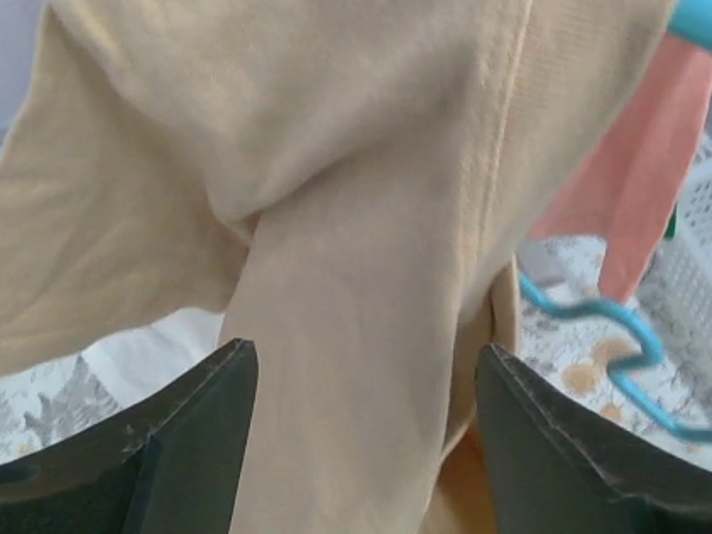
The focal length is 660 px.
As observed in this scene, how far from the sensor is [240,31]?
168mm

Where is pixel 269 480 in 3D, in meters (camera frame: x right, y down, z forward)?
(-0.030, 0.073, 0.225)

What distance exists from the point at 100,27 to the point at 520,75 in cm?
12.3

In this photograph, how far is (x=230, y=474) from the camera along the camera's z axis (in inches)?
5.10

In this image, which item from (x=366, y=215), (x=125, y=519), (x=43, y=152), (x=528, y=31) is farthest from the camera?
(x=43, y=152)

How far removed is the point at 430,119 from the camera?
0.459 feet

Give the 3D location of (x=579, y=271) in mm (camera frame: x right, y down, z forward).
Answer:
(213, 4, 620)

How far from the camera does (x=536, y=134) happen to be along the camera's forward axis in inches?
4.95

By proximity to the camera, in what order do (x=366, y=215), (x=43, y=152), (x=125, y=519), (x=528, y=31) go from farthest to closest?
(x=43, y=152)
(x=366, y=215)
(x=528, y=31)
(x=125, y=519)

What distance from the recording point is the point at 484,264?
0.147 m

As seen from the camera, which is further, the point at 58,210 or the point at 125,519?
the point at 58,210

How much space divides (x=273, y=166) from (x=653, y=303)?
0.515 m

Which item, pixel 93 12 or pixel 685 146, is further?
pixel 685 146

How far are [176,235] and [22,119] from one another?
3.57 inches

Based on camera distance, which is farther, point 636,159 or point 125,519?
point 636,159

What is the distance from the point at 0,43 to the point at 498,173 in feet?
2.245

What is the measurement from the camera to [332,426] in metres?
0.201

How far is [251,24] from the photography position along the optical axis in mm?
166

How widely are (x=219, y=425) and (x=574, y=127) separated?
0.086 meters

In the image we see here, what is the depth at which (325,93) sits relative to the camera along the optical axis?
0.527ft

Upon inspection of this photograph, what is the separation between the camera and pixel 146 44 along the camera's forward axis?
18.1cm

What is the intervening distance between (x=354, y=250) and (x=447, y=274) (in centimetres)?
3.4

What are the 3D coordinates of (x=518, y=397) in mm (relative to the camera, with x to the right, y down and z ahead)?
(28, 22, 112)
